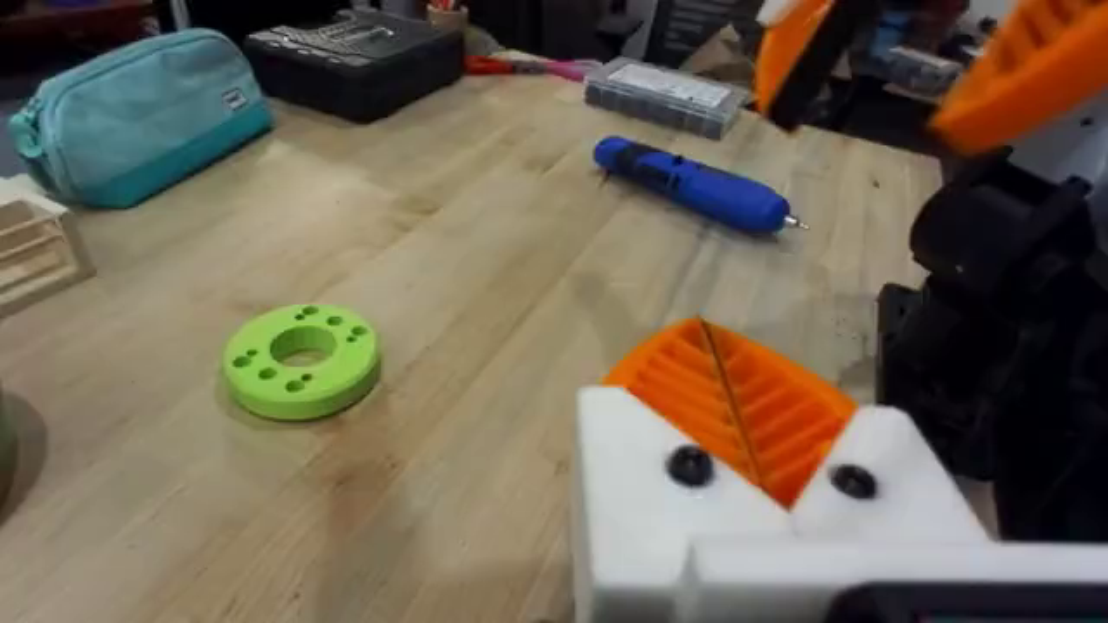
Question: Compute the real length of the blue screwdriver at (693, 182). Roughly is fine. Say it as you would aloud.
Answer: twenty-two centimetres

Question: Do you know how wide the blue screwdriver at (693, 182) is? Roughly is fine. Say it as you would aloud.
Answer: four centimetres

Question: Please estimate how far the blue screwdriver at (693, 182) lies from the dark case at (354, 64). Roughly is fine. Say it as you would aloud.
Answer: thirty-eight centimetres

